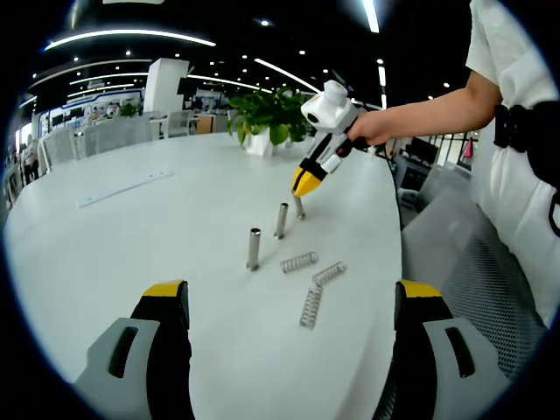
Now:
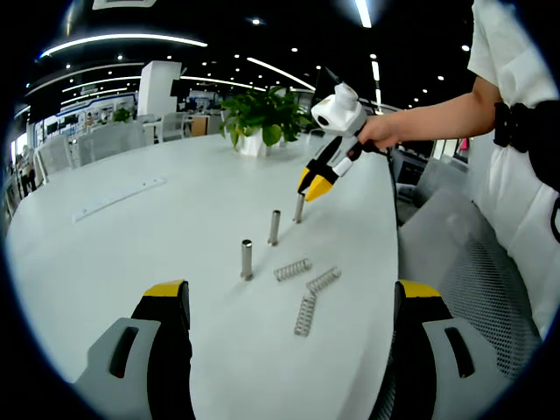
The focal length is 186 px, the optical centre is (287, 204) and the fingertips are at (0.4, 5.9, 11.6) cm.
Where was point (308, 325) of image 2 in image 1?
[313, 316]
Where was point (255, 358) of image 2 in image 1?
[260, 349]
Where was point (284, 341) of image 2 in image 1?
[289, 333]
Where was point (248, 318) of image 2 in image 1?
[254, 308]
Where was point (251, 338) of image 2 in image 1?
[256, 328]
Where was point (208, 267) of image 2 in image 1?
[213, 257]
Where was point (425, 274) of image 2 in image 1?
[428, 274]
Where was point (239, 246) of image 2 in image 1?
[246, 234]
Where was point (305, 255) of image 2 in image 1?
[311, 249]
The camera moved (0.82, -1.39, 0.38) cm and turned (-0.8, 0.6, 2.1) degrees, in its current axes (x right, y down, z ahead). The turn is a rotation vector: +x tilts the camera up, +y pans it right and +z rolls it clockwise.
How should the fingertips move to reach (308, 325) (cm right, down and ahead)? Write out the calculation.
Same point in image 1: (313, 316)
Lens distortion: too large to triangulate
Estimated depth ≈ 17.0 cm
Right of the camera ≈ 2.2 cm
Down from the camera ≈ 13.2 cm
Offset = (right, down, depth) - fingertips = (2.2, 13.2, 17.0) - (0.4, 5.9, 11.6) = (1.8, 7.3, 5.4) cm
Between the fingers? no
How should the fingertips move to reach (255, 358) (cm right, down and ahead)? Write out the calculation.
Same point in image 1: (260, 349)
Lens distortion: too large to triangulate
Estimated depth ≈ 12.9 cm
Right of the camera ≈ -3.0 cm
Down from the camera ≈ 14.6 cm
Offset = (right, down, depth) - fingertips = (-3.0, 14.6, 12.9) - (0.4, 5.9, 11.6) = (-3.4, 8.7, 1.3) cm
Between the fingers? no
